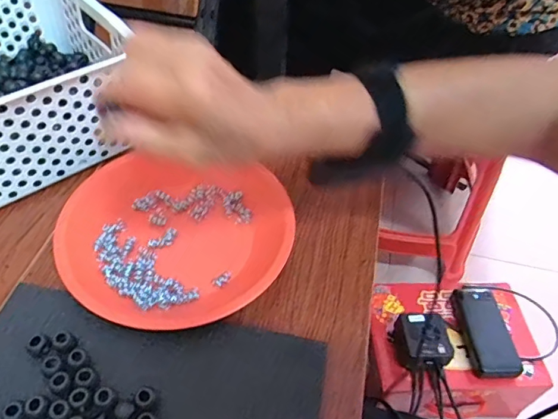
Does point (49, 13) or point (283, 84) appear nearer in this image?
point (283, 84)

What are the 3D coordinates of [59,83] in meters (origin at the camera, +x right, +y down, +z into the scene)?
(-0.182, -0.105, 0.386)

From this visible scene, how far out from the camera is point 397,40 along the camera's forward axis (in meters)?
0.645

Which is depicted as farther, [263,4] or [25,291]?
[263,4]

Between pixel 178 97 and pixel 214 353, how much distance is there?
190 mm

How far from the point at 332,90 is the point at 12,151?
281mm

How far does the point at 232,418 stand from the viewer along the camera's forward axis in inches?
12.57

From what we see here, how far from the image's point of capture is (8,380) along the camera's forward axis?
32.0cm

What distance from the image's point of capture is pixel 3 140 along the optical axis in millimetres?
387

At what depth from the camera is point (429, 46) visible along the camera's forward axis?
2.070 feet

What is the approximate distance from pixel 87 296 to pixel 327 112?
22.4cm

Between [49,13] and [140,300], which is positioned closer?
[140,300]

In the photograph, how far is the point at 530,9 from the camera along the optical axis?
57.7cm

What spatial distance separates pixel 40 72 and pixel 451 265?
0.831 m

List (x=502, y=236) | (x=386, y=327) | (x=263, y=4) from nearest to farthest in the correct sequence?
1. (x=263, y=4)
2. (x=386, y=327)
3. (x=502, y=236)

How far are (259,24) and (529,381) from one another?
676 millimetres

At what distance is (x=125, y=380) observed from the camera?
12.94 inches

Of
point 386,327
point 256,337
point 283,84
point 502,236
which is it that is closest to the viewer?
point 283,84

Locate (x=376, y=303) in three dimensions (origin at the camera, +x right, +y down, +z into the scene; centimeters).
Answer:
(17.4, 16.7, 82.8)

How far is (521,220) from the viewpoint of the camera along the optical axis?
3.423 feet

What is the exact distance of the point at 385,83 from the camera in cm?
30.9

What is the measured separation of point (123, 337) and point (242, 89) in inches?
8.04

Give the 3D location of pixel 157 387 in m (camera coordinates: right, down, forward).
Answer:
(-0.085, 0.125, 0.327)
